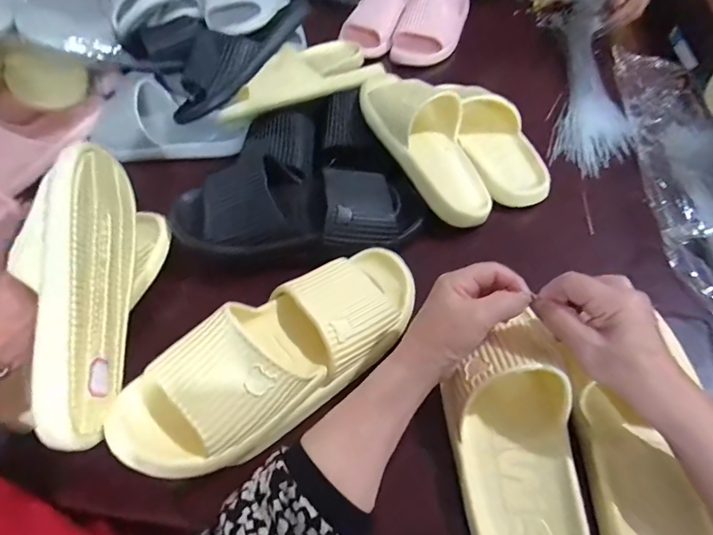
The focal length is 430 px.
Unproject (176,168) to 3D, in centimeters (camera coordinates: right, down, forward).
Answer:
(-29.2, -16.0, 69.4)

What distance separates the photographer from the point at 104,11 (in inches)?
28.04

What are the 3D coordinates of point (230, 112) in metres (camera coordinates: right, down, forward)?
(-0.168, -0.206, 0.571)

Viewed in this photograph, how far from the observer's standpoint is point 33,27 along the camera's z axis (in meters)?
0.580

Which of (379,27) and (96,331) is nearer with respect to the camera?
(96,331)

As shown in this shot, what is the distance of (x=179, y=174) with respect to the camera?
69.8 cm

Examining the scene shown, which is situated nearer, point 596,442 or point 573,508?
point 573,508

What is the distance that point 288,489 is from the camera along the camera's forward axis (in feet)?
0.970

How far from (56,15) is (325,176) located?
495 millimetres

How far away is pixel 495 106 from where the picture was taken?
60.2cm

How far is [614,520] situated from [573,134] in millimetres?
495

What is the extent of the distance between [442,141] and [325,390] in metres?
0.348

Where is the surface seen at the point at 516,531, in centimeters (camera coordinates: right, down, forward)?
(12.2, 20.1, 32.4)

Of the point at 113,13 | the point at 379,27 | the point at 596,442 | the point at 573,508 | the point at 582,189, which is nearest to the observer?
the point at 573,508

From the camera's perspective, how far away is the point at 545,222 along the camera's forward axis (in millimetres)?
554

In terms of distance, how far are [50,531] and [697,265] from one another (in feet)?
2.198

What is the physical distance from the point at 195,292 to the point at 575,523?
0.489 metres

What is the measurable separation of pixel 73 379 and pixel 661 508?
0.454 meters

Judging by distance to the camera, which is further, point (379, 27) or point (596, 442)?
point (379, 27)

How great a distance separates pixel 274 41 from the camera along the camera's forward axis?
63.8cm

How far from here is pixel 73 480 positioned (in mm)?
388

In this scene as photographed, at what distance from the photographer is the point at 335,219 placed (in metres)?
0.480

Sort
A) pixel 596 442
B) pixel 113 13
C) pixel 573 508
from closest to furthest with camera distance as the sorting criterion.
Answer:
pixel 573 508 → pixel 596 442 → pixel 113 13
